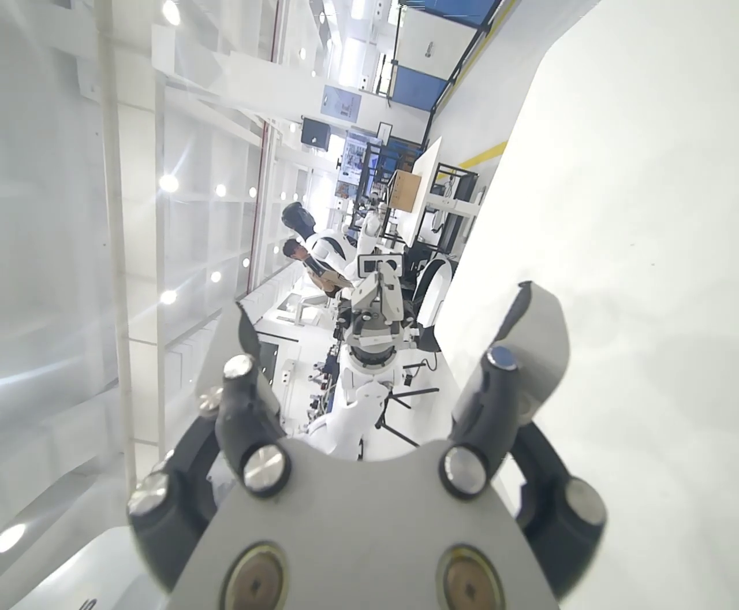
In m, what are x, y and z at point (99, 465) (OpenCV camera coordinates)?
(-3.688, 2.323, 3.402)

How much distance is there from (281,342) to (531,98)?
5582 millimetres

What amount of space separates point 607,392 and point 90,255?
420.6 centimetres

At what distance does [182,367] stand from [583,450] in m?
5.21

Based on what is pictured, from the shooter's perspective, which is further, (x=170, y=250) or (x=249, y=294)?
(x=249, y=294)

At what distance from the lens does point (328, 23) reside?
16.582 feet

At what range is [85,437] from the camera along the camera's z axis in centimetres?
300.4

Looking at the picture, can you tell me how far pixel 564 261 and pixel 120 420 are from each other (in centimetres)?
513.4

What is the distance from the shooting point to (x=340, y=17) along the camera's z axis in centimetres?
497.8

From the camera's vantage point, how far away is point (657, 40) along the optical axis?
0.813 feet

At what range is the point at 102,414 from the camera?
3.16 m

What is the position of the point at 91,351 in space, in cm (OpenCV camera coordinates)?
(-331.6, 69.8, 298.4)

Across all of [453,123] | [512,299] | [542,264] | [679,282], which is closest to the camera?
[679,282]

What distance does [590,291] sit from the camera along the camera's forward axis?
0.26 metres

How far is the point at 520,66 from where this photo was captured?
1.91 meters

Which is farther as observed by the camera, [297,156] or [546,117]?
[297,156]

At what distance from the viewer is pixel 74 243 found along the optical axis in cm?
260.0

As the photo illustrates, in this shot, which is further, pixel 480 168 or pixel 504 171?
pixel 480 168

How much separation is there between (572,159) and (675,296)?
21.9 cm

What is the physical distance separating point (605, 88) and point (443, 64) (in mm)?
4323

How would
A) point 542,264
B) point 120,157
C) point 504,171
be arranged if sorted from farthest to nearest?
point 120,157
point 504,171
point 542,264

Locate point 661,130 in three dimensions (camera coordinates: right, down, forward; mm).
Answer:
(250, -141, 226)

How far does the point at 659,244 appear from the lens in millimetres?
208
